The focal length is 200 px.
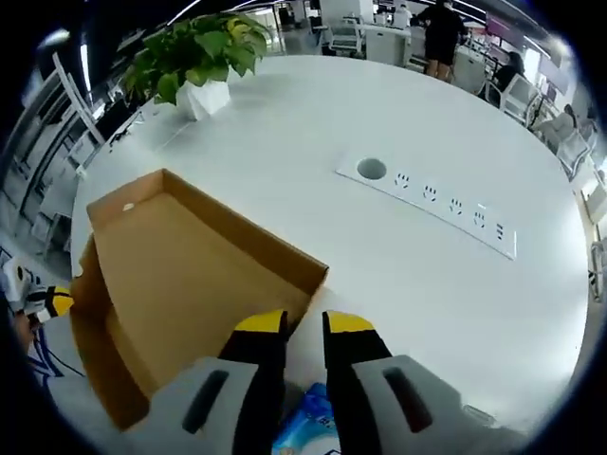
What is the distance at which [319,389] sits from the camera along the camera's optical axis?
5.18 inches

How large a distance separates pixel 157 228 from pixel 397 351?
32.5 cm

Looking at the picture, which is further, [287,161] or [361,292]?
[287,161]

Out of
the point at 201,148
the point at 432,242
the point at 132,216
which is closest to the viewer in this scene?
the point at 432,242

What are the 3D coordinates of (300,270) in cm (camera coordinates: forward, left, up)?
(17.0, 0.3, -4.0)

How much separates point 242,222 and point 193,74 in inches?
13.75

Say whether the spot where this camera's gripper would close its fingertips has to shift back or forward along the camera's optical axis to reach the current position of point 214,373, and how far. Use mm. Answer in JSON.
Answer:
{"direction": "back", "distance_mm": 79}

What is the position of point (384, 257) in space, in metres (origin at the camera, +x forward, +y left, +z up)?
(0.195, -0.084, -0.035)

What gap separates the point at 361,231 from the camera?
213 mm

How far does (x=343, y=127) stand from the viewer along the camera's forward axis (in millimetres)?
312

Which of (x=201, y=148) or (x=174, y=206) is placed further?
(x=201, y=148)

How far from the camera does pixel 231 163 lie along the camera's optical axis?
0.305 metres

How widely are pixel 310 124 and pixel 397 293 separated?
30.2 cm

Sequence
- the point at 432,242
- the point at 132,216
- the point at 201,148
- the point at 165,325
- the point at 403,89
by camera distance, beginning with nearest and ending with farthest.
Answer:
the point at 165,325 < the point at 432,242 < the point at 132,216 < the point at 201,148 < the point at 403,89

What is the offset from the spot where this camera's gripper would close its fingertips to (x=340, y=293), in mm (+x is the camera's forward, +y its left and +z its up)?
(57, -25, -12)

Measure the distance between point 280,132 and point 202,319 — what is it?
0.313 m

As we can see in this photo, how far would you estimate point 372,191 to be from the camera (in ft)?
0.778

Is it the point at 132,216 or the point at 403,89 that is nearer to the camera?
the point at 132,216

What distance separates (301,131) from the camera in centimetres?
32.0

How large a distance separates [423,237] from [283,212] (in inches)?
6.65

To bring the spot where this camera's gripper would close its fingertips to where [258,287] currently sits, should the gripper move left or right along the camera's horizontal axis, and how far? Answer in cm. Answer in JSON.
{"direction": "left", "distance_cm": 5.5}

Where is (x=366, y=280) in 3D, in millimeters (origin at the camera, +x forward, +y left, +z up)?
(187, -62, -56)

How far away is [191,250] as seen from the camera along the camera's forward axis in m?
0.207

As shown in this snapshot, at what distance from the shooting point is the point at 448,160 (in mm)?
248

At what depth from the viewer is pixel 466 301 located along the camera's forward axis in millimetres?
151

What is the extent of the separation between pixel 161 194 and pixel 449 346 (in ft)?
1.438

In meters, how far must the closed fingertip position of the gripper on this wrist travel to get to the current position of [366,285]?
0.076
